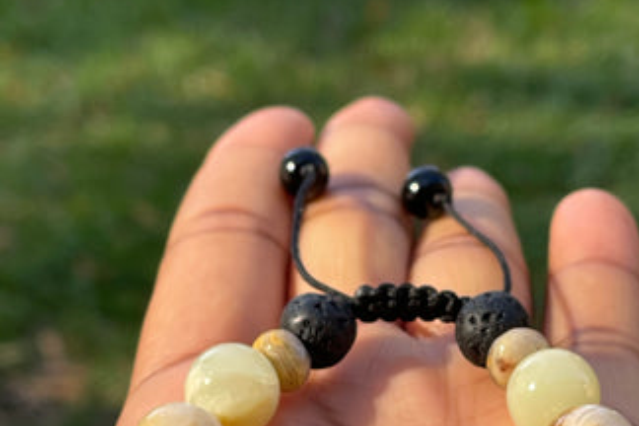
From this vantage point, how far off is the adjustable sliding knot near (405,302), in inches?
Close to 9.2 inches.
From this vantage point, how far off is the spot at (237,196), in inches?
Close to 10.3 inches.
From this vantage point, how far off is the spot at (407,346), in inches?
Close to 9.4 inches.
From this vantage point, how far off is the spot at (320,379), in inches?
Close to 9.2 inches.
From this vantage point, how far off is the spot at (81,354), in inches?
Close to 12.8 inches.
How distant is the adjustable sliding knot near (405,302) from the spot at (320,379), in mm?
roughly 16 millimetres
